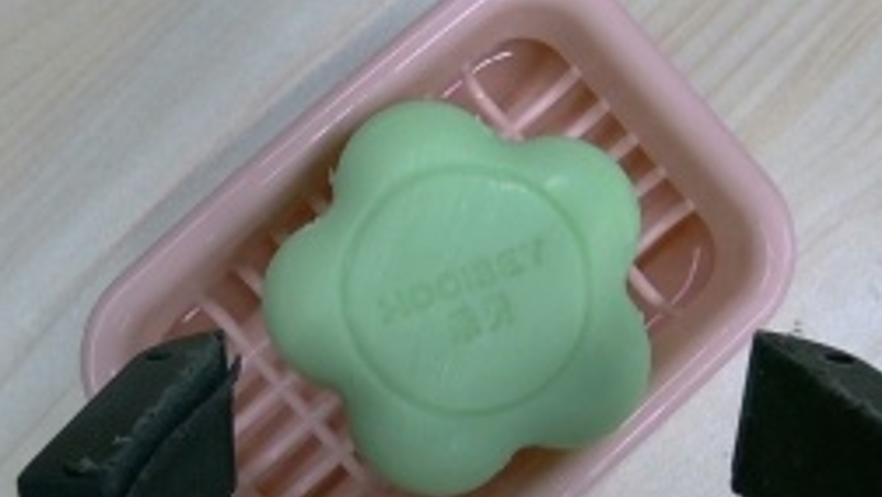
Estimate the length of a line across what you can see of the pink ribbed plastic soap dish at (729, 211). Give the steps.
Physical span ≈ 8.4 cm
Edge pixels: (288, 129), (593, 481)
Apparent span = sqrt((593 - 288)^2 + (481 - 129)^2) = 466 px
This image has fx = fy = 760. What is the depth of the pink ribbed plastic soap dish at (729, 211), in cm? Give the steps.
Depth = focal length * physical span / apparent span = 760 * 8.4 / 466 = 13.7 cm
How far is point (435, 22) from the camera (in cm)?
13.9
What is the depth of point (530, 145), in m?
0.12
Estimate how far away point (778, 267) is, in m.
0.14
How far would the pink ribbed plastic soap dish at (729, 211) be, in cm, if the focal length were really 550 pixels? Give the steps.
Depth = focal length * physical span / apparent span = 550 * 8.4 / 466 = 9.9 cm
